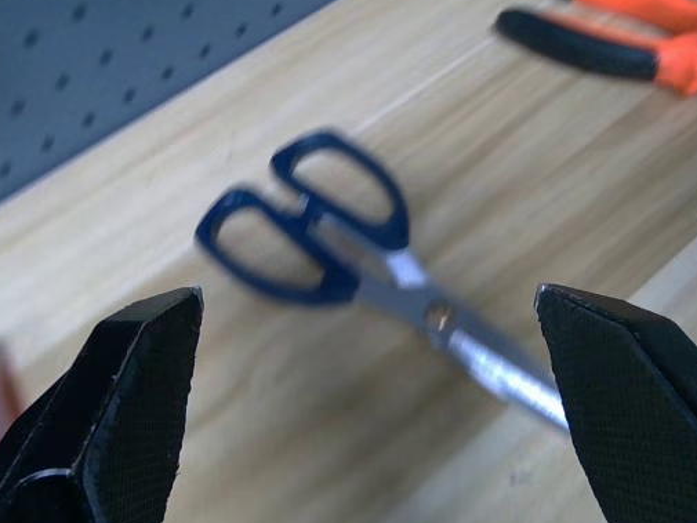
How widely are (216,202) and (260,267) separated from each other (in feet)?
0.127

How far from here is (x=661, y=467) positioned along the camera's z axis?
0.070 metres

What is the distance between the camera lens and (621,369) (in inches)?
3.09

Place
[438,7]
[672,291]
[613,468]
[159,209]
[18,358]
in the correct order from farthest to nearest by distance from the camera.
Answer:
[438,7] → [159,209] → [18,358] → [672,291] → [613,468]

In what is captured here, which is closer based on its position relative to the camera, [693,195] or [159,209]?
[693,195]

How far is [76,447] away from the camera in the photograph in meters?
0.059

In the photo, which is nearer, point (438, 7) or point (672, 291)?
point (672, 291)

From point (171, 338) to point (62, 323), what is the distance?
0.172 meters

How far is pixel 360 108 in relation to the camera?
275 millimetres

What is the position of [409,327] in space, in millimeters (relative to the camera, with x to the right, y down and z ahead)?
(22, 24, 199)

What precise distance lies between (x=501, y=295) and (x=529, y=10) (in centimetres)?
15.8

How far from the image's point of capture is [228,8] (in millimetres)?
299

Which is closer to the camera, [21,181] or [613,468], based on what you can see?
[613,468]

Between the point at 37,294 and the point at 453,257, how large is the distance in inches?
7.28

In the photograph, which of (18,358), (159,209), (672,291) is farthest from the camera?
(159,209)

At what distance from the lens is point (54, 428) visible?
0.061 m

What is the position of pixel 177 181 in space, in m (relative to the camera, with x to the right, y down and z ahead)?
(-0.085, -0.040, 0.267)

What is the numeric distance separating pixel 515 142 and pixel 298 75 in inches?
4.96

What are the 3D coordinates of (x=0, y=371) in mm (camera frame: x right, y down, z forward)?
(-146, 46, 220)

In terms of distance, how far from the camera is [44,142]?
0.910ft

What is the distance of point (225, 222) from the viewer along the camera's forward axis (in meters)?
0.244

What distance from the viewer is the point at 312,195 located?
0.236 metres
